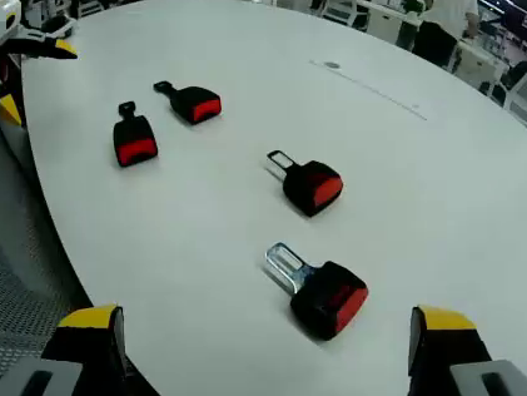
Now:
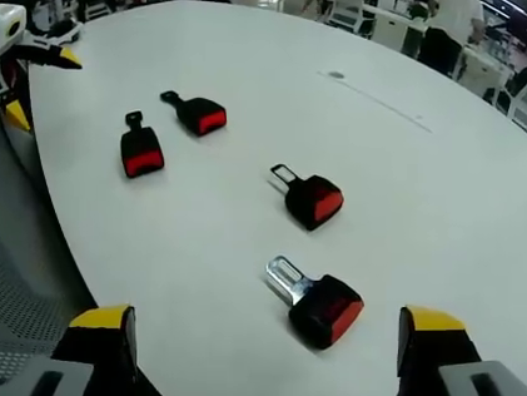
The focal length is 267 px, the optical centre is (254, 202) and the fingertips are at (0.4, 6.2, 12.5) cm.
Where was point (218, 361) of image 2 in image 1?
[215, 355]
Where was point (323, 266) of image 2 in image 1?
[324, 252]
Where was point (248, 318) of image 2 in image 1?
[247, 310]
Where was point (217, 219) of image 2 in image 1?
[212, 207]
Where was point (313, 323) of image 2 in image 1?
[316, 313]
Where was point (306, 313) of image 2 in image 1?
[308, 303]
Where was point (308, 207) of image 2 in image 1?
[307, 193]
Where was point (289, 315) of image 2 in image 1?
[291, 304]
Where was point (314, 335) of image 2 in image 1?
[318, 325]
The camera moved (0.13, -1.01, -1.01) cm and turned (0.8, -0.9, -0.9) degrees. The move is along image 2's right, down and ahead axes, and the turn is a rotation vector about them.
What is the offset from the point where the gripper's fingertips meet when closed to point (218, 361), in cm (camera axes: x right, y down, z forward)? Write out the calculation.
In image 1: (215, 355)
Lens distortion: too large to triangulate
Depth ≈ 18.7 cm
Right of the camera ≈ -2.9 cm
Down from the camera ≈ 12.8 cm
From the fingertips = (right, down, depth) − fingertips = (-2.9, 12.8, 18.7) − (0.4, 6.2, 12.5) = (-3.3, 6.6, 6.2) cm
Is that point where the fingertips would close? no
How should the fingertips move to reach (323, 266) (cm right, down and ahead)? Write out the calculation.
In image 1: (324, 252)
Lens distortion: small
Corrected for the turn = (324, 252) rotated by (-0.8, 0.9, 0.9) degrees = (328, 257)
Disparity in y = 257 − 266 = -9 px, too small to triangulate
Depth ≈ 25.5 cm
Right of the camera ≈ 6.9 cm
Down from the camera ≈ 6.4 cm
From the fingertips = (right, down, depth) − fingertips = (6.9, 6.4, 25.5) − (0.4, 6.2, 12.5) = (6.5, 0.2, 13.0) cm
Is that point where the fingertips would close? no
